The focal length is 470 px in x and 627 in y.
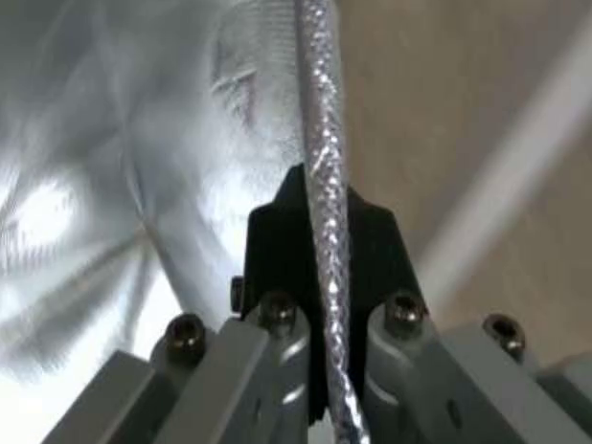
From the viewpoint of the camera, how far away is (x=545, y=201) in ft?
2.037

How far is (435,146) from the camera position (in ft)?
2.004

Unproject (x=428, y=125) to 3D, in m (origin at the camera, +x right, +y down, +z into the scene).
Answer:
(0.176, -0.097, 0.627)

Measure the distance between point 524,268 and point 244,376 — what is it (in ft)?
1.783

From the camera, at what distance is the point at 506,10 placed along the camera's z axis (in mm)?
878

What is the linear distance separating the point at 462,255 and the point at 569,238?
357 mm

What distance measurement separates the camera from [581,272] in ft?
1.875

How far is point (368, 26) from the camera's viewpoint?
700 mm

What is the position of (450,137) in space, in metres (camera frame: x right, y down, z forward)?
(0.206, -0.086, 0.632)

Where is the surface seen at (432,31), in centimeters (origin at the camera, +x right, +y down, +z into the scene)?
(22.1, -23.3, 75.3)

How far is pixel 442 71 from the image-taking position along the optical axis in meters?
0.703

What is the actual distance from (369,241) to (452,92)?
0.624m

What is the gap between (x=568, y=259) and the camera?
577 millimetres

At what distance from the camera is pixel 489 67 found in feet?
2.466

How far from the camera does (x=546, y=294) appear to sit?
0.537 m
